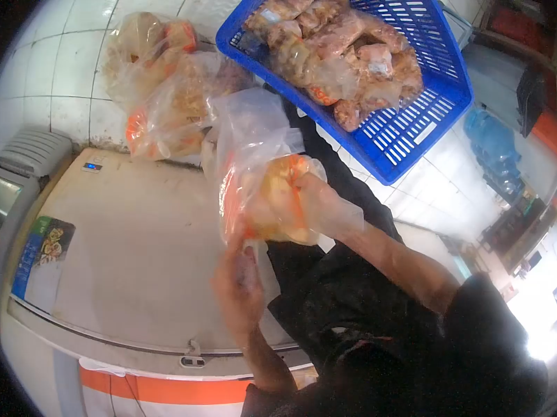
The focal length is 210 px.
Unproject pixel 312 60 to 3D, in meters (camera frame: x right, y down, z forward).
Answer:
(0.097, -0.470, 0.552)

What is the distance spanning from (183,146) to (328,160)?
0.57 meters

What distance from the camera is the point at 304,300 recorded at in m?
0.46

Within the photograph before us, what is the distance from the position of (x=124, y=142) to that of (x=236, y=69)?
24.85 inches

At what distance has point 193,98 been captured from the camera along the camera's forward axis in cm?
52.9

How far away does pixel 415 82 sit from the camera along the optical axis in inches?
23.41

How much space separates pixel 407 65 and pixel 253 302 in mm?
910

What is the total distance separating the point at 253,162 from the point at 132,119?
0.59m

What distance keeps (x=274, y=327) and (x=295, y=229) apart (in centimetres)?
37.7

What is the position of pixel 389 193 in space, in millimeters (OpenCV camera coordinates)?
(830, -118, 1454)

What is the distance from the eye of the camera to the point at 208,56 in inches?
18.95

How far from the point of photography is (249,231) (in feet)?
0.97

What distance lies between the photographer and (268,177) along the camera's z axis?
322mm

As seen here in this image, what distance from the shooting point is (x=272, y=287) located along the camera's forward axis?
22.82 inches

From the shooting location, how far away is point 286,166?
0.35m

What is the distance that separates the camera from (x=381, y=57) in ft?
1.83

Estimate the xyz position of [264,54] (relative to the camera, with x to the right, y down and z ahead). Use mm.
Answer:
(-56, -496, 554)
